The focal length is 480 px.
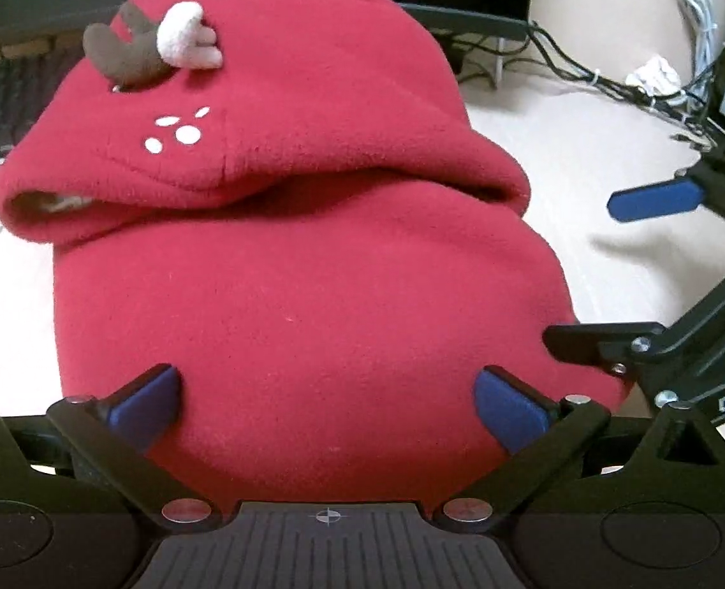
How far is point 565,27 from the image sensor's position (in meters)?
0.493

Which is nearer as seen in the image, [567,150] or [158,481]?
[158,481]

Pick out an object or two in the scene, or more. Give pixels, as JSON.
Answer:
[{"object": "folded red fleece hoodie", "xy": [300, 257]}, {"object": "brown-and-cream antler", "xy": [153, 43]}]

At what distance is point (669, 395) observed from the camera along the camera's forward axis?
0.145 m

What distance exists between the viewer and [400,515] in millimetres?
64

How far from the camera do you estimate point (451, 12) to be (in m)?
0.306

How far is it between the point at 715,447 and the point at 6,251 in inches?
13.59

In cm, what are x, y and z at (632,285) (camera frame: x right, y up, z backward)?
(17.0, 0.3, -26.5)

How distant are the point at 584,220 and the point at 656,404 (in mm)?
194

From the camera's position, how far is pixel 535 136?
406 mm

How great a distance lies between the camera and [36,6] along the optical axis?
0.269 metres

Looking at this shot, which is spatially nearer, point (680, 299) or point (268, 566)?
point (268, 566)

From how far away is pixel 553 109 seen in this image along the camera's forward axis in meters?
0.459

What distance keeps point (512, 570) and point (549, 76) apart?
2.006 feet

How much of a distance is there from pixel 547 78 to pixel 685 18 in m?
0.251

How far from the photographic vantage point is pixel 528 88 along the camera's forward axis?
1.625 ft

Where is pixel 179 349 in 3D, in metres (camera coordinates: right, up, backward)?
(-0.055, -0.018, -0.138)

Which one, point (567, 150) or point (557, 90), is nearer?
point (567, 150)
